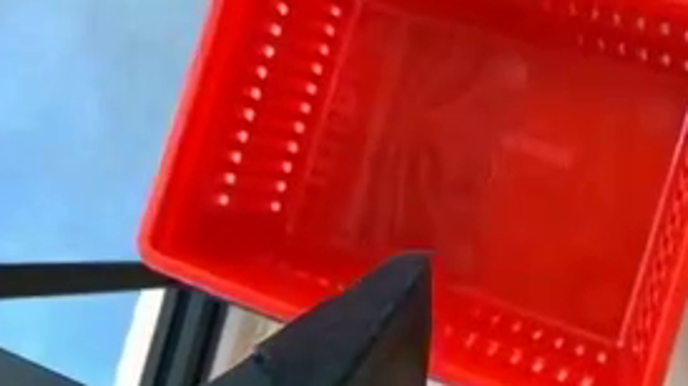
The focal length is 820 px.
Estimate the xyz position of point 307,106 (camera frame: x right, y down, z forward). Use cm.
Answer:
(-1.2, -3.2, 30.7)

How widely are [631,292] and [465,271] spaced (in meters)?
0.06

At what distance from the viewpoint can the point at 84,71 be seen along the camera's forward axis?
1.51 metres

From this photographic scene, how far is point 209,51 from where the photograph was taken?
10.56 inches

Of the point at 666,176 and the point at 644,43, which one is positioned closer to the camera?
the point at 644,43

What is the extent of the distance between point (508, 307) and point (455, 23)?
10.5 cm

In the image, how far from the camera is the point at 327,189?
12.41 inches

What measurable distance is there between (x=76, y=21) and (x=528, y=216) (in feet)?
4.52

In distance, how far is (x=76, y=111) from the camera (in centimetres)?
151.6

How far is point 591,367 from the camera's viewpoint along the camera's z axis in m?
0.24

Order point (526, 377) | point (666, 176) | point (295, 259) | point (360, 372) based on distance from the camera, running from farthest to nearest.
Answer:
point (295, 259)
point (666, 176)
point (526, 377)
point (360, 372)

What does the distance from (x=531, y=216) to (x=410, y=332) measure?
20.4 cm

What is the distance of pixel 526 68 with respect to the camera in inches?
11.29

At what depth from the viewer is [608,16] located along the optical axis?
0.23 m

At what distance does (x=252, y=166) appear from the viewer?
0.969ft

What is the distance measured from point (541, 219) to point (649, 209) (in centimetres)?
3.9

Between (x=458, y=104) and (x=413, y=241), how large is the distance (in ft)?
0.18

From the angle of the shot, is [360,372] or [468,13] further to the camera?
[468,13]

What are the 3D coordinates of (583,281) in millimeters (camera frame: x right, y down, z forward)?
(83, 32, 276)

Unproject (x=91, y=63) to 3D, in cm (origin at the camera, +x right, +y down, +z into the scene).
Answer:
(-41.8, -22.4, 150.8)

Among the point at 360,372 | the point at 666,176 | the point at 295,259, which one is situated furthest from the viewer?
the point at 295,259

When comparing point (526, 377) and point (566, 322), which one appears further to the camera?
point (566, 322)

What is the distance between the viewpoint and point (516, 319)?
0.28 meters
